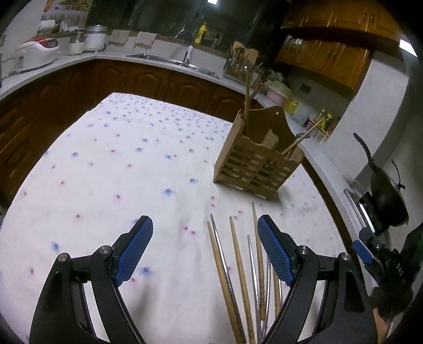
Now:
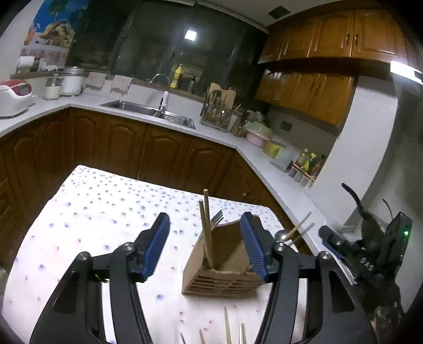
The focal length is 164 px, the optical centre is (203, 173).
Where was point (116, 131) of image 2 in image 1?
[142, 78]
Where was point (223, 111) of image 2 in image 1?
[245, 67]
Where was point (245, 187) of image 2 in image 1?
hidden
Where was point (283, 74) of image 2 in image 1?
[304, 40]
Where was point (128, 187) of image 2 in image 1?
[163, 106]
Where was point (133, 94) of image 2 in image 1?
[157, 48]
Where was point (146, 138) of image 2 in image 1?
[171, 85]
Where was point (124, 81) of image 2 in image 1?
[148, 36]
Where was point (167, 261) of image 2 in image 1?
[200, 155]
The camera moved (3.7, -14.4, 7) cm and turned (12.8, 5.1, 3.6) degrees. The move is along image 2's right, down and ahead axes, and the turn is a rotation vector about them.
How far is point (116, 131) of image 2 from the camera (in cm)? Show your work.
Same point in image 1: (142, 78)
Lens distortion: too large to triangulate
Depth by eye ≈ 107.4 cm
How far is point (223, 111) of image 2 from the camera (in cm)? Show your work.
Same point in image 1: (245, 67)
Lens distortion: too large to triangulate
Depth by eye ≈ 146.1 cm
